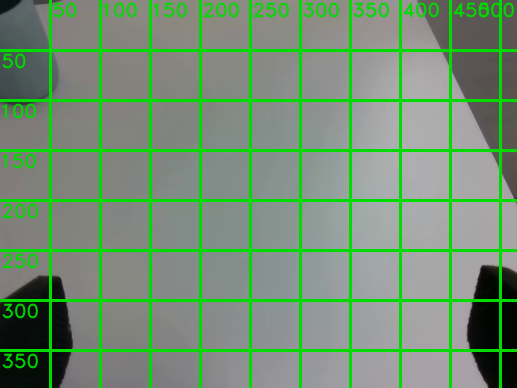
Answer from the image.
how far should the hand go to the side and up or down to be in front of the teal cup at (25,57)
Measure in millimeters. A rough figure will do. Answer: Shift it 205 mm left and 15 mm up.
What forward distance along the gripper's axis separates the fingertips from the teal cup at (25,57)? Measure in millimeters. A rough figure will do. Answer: 374 mm ahead.
